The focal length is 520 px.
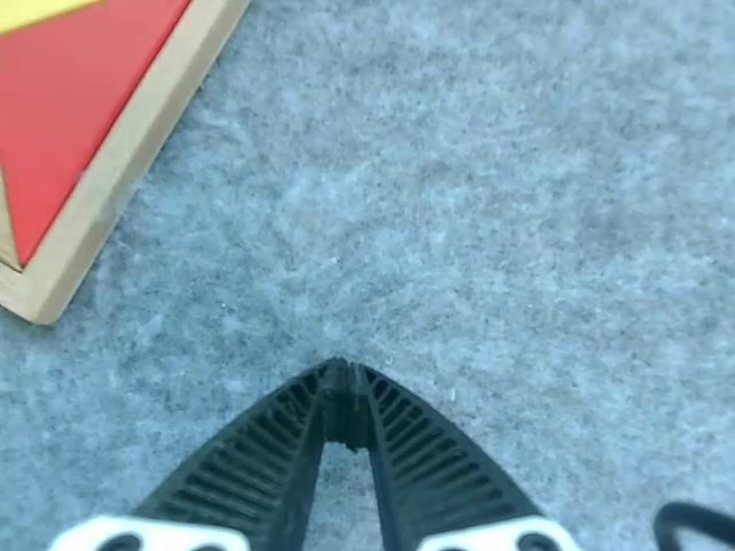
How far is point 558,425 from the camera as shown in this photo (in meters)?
0.131

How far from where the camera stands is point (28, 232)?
0.140m

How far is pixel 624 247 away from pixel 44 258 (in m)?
0.154

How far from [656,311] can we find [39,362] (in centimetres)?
16.6

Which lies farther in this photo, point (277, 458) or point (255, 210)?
point (255, 210)

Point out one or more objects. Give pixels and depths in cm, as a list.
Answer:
- grey tabletop (495,194): 14.0 cm

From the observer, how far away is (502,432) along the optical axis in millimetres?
131

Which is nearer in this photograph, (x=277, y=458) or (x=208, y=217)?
(x=277, y=458)

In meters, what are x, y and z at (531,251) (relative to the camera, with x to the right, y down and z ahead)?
(0.040, -0.006, 0.137)

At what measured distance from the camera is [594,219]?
5.41 inches

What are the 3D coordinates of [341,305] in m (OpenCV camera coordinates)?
(-0.011, 0.008, 0.138)

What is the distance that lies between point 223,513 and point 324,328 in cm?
6.3

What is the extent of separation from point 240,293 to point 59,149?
0.064 m

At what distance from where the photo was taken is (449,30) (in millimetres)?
149

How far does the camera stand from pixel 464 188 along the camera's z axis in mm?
141

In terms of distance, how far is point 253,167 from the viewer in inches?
5.78

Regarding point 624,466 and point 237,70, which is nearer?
point 624,466

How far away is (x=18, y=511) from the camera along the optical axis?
13.7 centimetres
